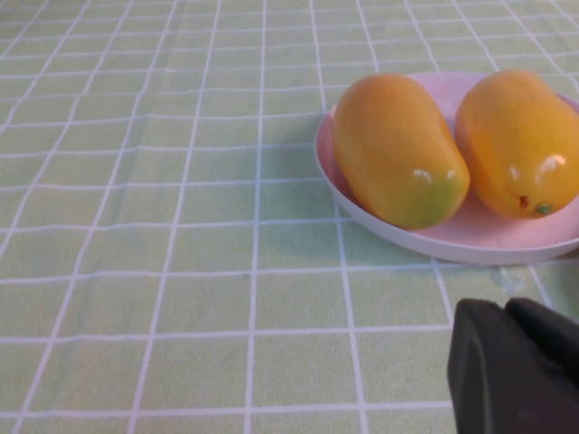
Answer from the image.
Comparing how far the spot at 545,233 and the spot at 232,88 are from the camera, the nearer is the spot at 545,233.
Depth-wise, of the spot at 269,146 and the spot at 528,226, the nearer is the spot at 528,226.
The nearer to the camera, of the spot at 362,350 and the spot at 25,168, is the spot at 362,350.
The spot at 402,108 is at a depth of two hundred ninety-one millimetres.
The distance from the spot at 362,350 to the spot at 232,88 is two hundred sixty-eight millimetres.
